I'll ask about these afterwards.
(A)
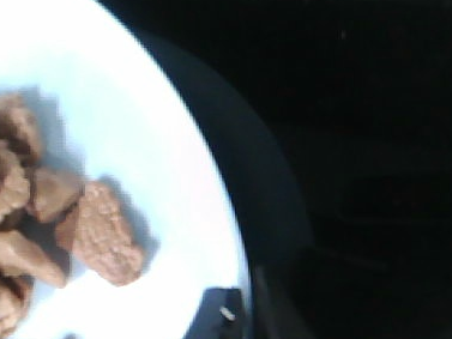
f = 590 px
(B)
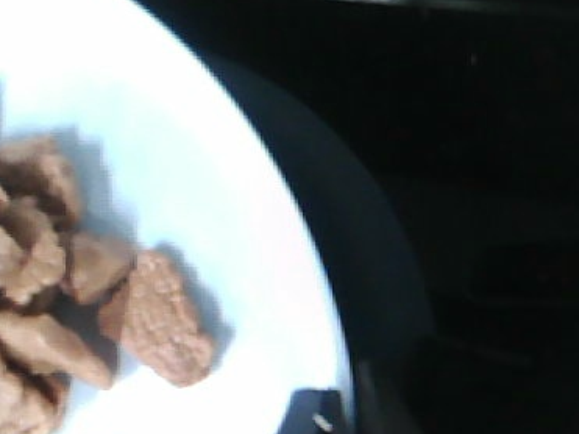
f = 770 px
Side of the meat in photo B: left.
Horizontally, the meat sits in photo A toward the left.
